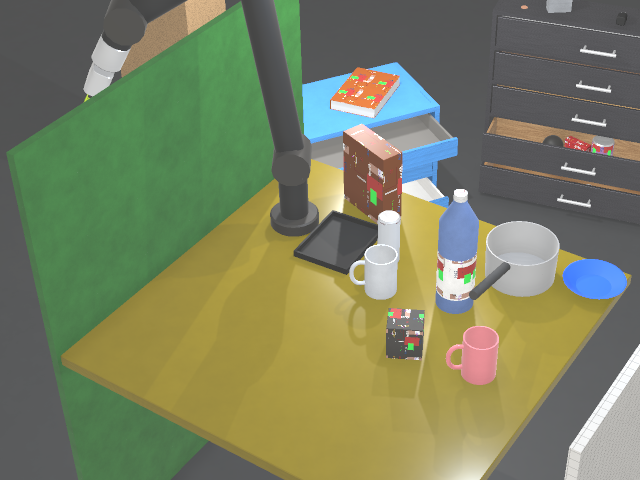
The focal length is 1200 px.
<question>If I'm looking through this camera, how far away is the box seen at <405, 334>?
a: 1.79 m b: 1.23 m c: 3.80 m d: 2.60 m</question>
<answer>d</answer>
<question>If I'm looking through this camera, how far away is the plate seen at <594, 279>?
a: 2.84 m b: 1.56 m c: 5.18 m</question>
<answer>a</answer>
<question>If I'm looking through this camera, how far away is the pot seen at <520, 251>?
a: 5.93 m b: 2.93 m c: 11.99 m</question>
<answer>b</answer>
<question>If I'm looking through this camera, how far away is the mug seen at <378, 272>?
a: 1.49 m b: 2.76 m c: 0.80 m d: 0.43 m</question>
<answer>b</answer>
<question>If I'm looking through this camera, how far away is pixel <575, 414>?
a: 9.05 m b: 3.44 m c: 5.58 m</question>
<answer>b</answer>
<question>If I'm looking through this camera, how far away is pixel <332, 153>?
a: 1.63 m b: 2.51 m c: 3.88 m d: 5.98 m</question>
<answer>c</answer>
